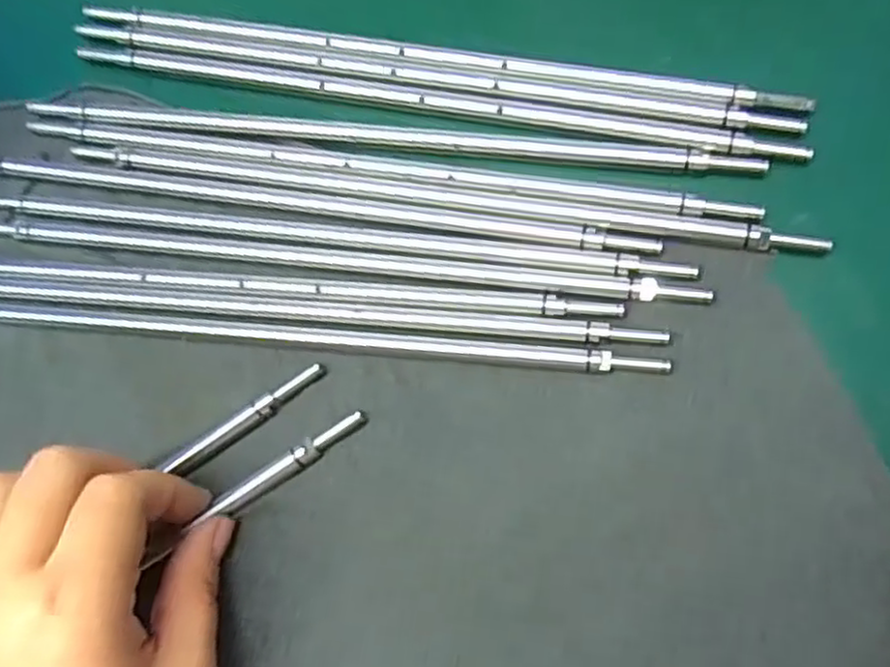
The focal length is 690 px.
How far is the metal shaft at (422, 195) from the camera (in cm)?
24.7
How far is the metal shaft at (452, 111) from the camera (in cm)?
25.1
